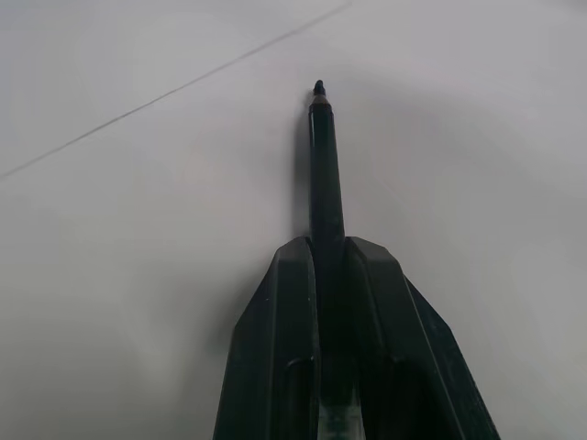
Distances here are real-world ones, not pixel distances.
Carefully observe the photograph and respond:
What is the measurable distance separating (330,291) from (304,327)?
25 mm

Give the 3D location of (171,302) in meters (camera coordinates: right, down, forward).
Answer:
(-0.032, 0.021, 0.093)

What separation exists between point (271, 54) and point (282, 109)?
1.55 inches

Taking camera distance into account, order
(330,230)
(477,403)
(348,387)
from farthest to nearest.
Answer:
1. (330,230)
2. (348,387)
3. (477,403)

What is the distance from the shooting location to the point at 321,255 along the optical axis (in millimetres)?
91

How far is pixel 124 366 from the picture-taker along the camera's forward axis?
86mm

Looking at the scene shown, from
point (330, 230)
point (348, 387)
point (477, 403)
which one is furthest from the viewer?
point (330, 230)

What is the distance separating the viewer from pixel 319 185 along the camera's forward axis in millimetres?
104

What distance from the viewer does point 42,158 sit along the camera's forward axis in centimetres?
13.1

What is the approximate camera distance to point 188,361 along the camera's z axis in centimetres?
8.6

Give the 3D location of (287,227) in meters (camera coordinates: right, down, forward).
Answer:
(-0.002, 0.002, 0.104)

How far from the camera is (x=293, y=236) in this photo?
10.2cm

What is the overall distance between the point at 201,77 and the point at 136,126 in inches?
1.38

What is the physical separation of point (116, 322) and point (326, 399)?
2.19 inches

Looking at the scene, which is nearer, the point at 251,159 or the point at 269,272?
the point at 269,272

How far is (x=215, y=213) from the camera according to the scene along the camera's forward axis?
0.357 ft

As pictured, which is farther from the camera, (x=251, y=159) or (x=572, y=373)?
(x=251, y=159)

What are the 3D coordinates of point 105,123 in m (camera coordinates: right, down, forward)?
(-0.072, -0.038, 0.139)

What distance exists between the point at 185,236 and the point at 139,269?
0.01m

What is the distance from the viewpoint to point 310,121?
121 millimetres

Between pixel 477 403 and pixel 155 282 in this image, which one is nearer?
pixel 477 403

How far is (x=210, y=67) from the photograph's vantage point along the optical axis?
0.15 metres
